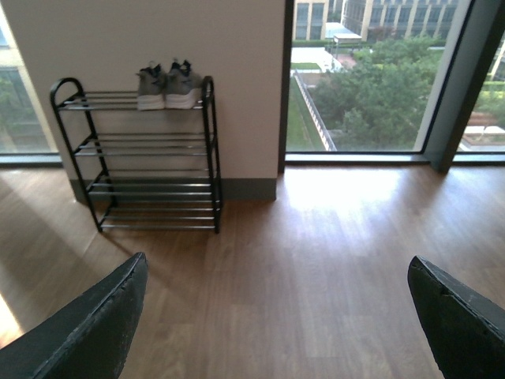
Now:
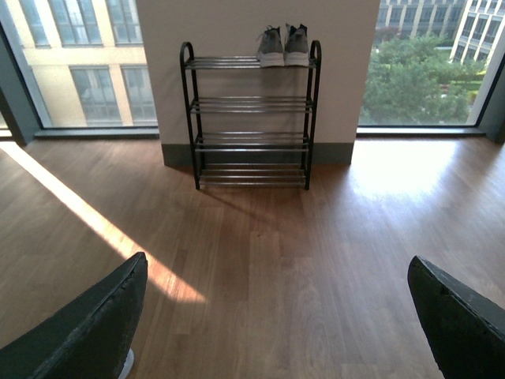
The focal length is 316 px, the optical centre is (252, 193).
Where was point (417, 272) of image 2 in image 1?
on the gripper
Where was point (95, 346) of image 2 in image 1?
on the gripper
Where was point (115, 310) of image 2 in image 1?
on the gripper
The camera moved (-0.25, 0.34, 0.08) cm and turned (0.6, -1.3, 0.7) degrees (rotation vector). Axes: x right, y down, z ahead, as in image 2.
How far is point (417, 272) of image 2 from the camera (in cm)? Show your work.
Match in image 1: it moves with the camera, so can't triangulate
Depth: about 9.4 cm
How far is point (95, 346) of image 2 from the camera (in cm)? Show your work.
Match in image 1: it moves with the camera, so can't triangulate
Depth: about 7.2 cm
